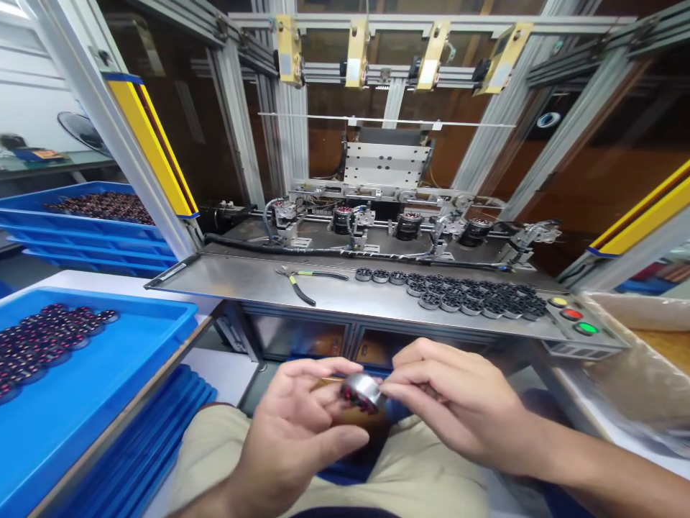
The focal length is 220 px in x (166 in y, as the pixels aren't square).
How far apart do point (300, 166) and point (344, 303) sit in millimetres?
1108

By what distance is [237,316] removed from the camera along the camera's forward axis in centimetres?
67.8

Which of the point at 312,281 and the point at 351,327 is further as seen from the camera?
the point at 351,327

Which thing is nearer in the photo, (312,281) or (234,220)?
(312,281)

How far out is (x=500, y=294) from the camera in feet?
1.489

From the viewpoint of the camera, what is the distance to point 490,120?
3.169 feet

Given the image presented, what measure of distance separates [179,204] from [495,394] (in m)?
0.573

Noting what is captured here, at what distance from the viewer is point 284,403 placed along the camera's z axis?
17.8cm

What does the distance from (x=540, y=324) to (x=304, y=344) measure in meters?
0.974

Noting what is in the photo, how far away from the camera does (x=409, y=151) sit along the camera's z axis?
682mm

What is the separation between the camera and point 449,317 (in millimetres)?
410

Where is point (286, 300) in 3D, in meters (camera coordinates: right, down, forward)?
(-0.108, 0.102, 0.410)

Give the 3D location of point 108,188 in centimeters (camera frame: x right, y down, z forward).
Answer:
(-94.0, -36.7, 85.6)

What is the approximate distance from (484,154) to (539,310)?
1029mm

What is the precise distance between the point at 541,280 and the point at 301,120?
1.239m

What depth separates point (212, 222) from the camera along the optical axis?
0.679 m

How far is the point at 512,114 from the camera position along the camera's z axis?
0.918m

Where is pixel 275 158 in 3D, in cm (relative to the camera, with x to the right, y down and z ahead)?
(-35.8, -67.8, 114.4)

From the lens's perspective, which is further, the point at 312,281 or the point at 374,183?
the point at 374,183

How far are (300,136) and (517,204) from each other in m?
1.016

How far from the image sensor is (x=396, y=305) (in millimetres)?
417
